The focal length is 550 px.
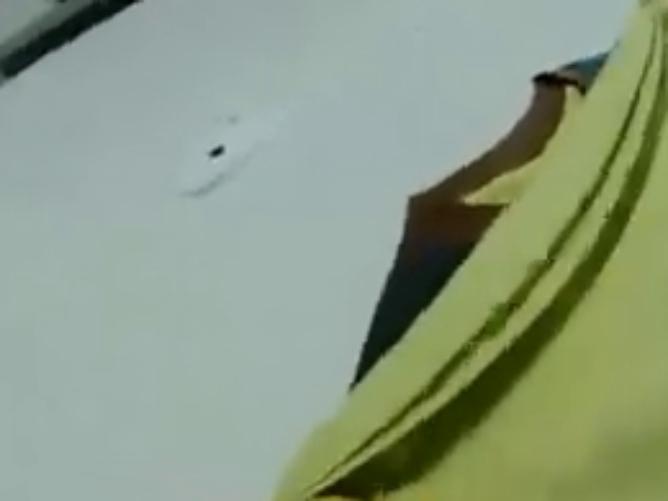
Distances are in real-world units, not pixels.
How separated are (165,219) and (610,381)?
210 mm

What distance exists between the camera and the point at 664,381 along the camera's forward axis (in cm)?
11.9

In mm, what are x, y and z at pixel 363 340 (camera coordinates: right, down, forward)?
(10, 29, 174)

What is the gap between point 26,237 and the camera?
0.949 ft

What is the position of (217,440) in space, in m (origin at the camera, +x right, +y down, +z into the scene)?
(-0.035, 0.058, 0.157)

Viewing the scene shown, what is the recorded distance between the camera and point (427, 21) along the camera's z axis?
0.371 meters

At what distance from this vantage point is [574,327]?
0.142m

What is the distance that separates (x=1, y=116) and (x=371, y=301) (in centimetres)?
55.8

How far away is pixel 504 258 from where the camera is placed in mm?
158

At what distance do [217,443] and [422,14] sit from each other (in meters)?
0.346

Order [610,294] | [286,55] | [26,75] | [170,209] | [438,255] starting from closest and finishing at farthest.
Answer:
[610,294], [438,255], [170,209], [286,55], [26,75]

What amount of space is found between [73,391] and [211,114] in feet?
0.694

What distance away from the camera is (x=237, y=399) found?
6.61 inches

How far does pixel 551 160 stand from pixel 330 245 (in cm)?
9.1

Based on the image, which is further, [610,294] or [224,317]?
[224,317]

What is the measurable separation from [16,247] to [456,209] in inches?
9.69

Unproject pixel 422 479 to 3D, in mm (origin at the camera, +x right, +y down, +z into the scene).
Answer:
(22, 54, 121)

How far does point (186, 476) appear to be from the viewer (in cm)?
15.0

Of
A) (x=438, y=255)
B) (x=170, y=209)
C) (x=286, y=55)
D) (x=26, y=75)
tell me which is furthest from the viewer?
(x=26, y=75)

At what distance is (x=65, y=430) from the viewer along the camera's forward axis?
0.564 feet

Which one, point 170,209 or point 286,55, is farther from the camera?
point 286,55

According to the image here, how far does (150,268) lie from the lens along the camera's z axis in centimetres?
23.3
